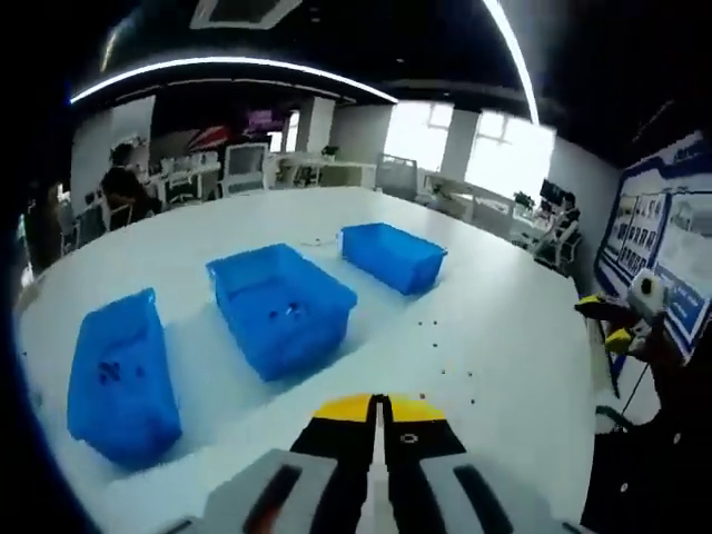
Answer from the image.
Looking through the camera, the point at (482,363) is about 25.5 cm away.
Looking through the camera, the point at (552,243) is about 177.4 cm away.
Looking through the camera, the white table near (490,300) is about 38.6 cm away.
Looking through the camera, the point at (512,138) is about 326.6 cm away.
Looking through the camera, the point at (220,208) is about 60.8 cm away.
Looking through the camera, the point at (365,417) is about 9.0 cm away.
